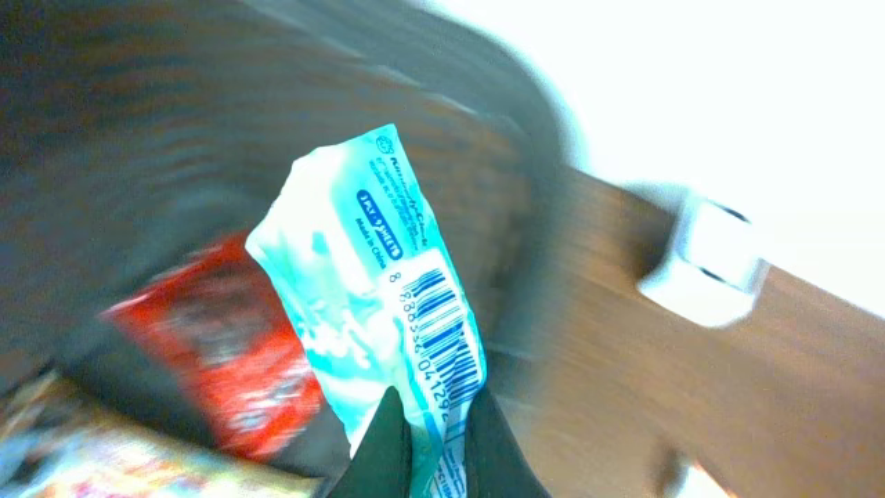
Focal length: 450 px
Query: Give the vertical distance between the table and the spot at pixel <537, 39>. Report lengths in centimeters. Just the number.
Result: 13.0
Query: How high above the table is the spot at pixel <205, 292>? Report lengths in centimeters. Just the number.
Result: 2.3
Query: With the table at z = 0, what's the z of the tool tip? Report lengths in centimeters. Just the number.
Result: 34.2
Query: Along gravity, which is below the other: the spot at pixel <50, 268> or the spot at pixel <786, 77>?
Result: spot at pixel <50, 268>
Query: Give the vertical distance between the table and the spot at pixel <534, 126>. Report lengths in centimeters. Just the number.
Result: 2.2
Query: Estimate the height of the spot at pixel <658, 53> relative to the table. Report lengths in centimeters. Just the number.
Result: 18.1
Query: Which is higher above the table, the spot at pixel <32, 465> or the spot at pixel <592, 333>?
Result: spot at pixel <32, 465>
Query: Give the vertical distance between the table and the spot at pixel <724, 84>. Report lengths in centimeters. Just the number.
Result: 18.7
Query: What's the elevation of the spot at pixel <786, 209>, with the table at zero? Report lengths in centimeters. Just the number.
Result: 9.3
